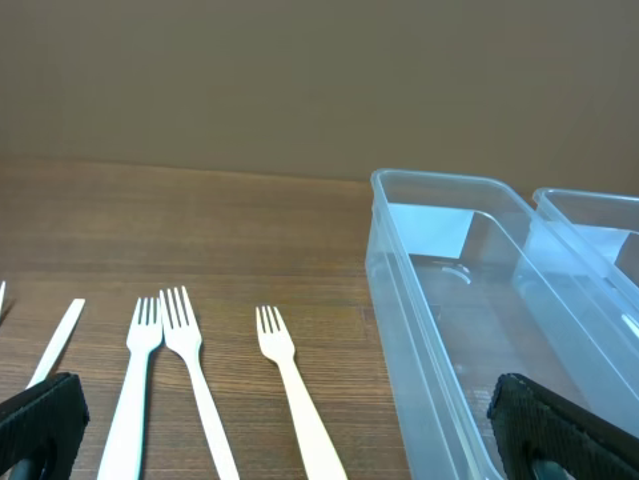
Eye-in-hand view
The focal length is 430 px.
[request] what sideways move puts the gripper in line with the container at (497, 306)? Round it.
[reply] Right by 19 cm.
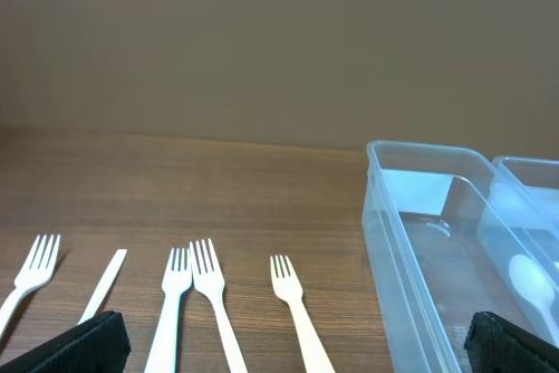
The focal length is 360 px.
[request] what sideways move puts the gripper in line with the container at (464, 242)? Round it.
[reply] Right by 19 cm.
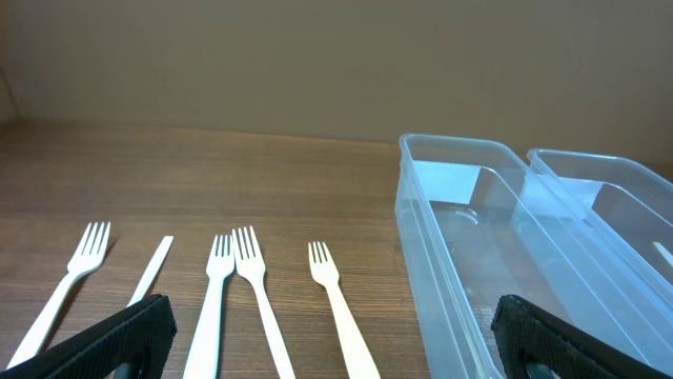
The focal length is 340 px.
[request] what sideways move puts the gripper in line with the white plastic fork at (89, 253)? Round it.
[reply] Left by 24 cm.
